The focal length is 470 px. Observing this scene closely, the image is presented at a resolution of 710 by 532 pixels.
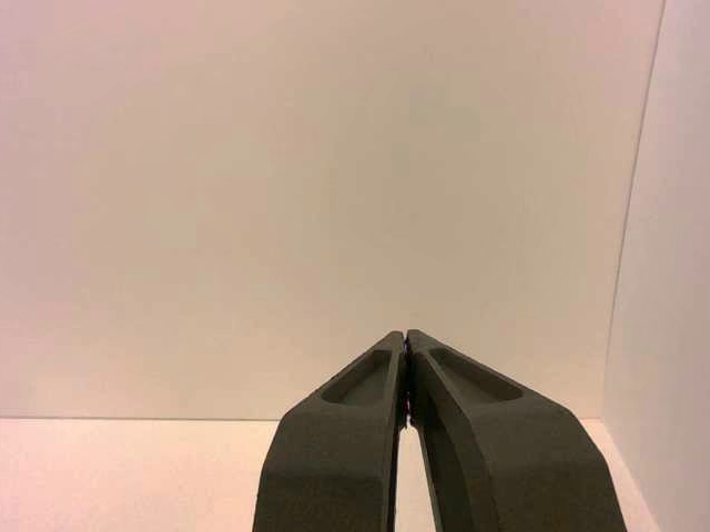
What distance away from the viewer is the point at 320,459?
71mm

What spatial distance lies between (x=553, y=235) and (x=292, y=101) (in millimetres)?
332

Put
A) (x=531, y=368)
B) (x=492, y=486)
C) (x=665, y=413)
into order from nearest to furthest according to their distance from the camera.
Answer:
(x=492, y=486) < (x=665, y=413) < (x=531, y=368)

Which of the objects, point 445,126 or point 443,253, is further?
point 443,253

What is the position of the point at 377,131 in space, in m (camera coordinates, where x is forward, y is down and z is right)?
(0.511, -0.146, 0.026)

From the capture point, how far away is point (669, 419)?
0.478 m

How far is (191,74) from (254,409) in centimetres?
43.1

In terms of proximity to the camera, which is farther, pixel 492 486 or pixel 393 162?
pixel 393 162

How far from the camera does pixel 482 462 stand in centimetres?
7.0

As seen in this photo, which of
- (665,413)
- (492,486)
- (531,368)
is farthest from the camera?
(531,368)

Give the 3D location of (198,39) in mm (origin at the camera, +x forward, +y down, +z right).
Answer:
(491, -234, -161)

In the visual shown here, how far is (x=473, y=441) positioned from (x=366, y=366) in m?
0.037

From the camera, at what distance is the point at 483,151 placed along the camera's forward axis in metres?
0.512

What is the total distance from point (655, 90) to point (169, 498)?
71.9 centimetres

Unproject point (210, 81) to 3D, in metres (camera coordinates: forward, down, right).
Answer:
(0.504, -0.195, -0.152)

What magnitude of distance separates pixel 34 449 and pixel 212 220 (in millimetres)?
423

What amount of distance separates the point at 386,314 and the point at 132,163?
1.120ft

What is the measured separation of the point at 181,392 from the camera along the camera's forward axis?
65.8cm

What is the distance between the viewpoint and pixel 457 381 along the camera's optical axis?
9.7 cm

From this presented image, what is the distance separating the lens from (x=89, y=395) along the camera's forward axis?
671 mm

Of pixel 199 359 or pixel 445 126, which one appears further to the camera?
pixel 199 359

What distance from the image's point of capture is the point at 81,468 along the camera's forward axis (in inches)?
24.85

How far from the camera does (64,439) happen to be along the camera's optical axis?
67.8 centimetres
